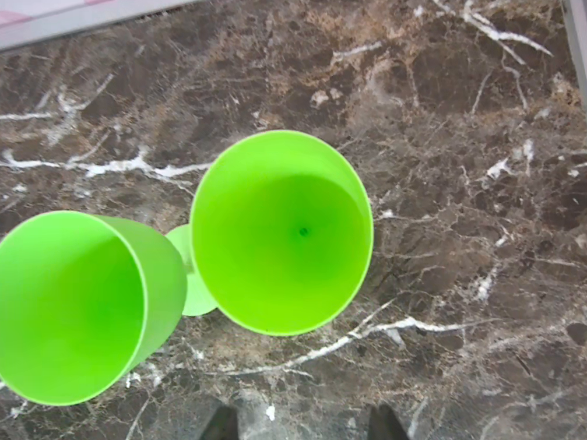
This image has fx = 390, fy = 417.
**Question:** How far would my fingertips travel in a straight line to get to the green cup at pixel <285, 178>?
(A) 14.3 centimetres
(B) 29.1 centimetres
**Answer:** (A) 14.3 centimetres

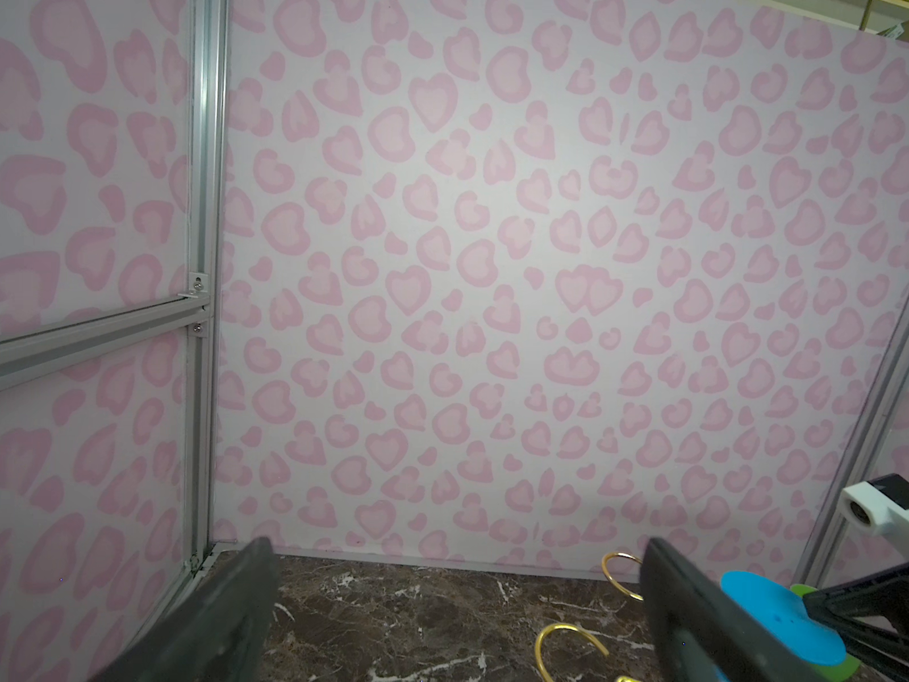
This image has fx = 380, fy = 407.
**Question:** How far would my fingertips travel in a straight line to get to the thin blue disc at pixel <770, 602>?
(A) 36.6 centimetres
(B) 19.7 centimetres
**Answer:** (A) 36.6 centimetres

